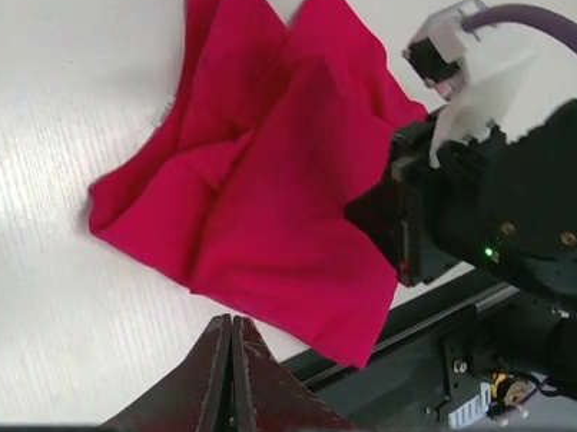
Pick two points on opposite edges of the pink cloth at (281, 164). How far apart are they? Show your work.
True size ≈ 24.6 cm
Endpoints: (217, 299), (354, 15)
Apparent size = sqrt((354 - 217)^2 + (299 - 15)^2) = 315 px
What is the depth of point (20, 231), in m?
0.340
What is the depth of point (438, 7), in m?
0.494
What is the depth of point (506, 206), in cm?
22.3
